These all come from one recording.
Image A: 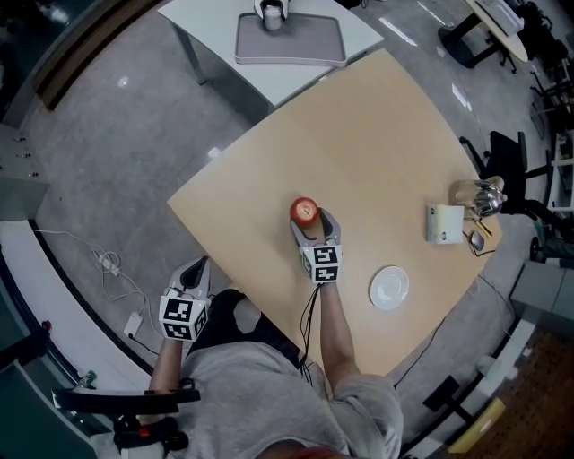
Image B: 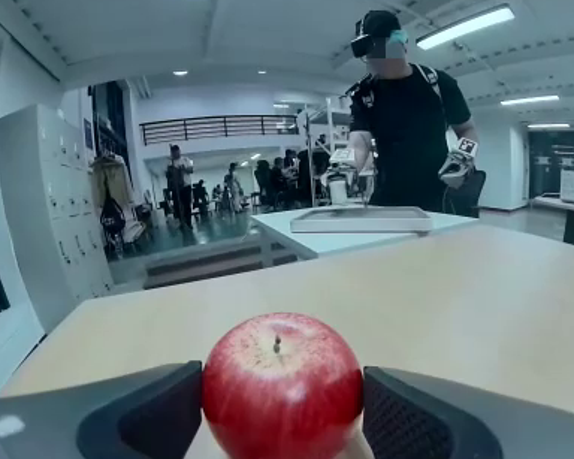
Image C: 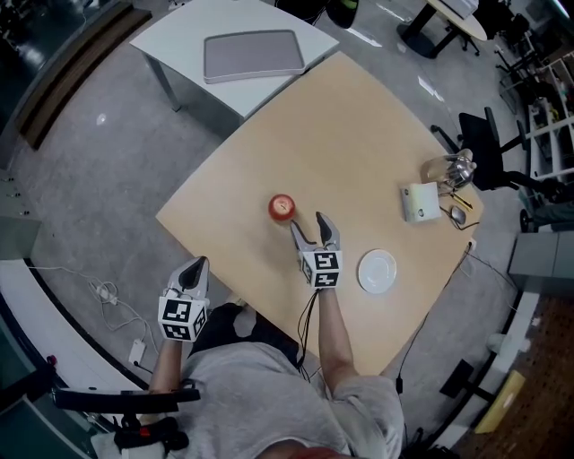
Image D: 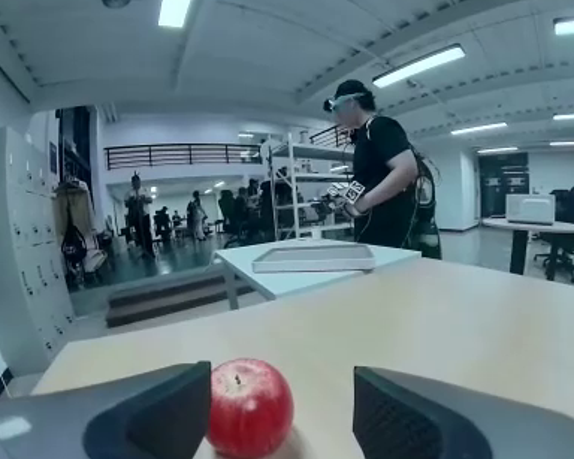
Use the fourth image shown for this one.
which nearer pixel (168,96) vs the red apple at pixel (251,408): red apple at pixel (251,408)
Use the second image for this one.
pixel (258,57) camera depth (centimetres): 280
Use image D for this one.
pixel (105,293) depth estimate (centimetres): 219
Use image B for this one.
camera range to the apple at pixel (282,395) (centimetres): 6
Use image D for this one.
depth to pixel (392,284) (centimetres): 49
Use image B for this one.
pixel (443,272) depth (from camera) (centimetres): 29
